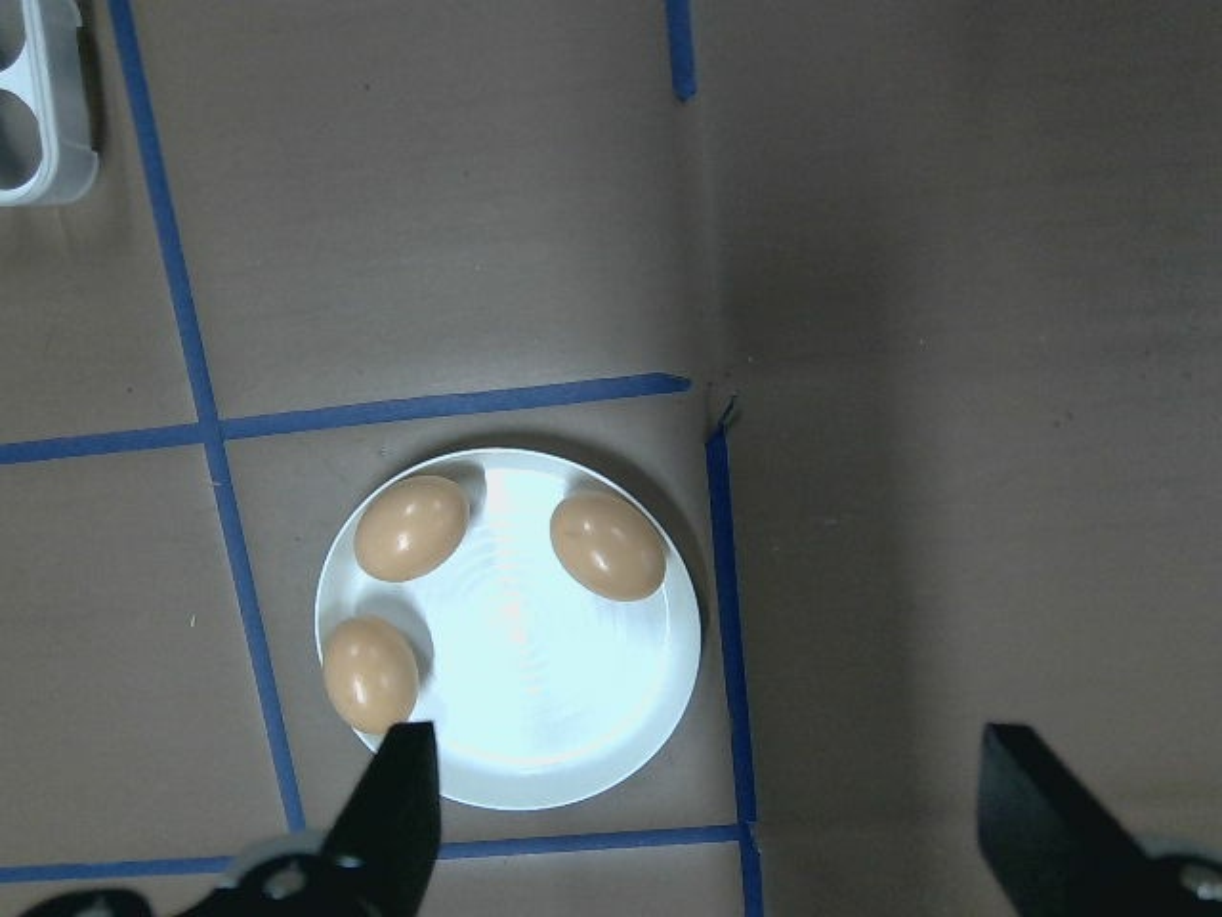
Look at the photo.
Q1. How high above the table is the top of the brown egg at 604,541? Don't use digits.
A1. four centimetres

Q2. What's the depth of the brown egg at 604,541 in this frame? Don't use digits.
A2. thirty-eight centimetres

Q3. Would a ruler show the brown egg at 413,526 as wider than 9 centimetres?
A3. no

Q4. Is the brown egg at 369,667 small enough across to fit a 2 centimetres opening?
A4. no

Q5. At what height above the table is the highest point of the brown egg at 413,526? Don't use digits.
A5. four centimetres

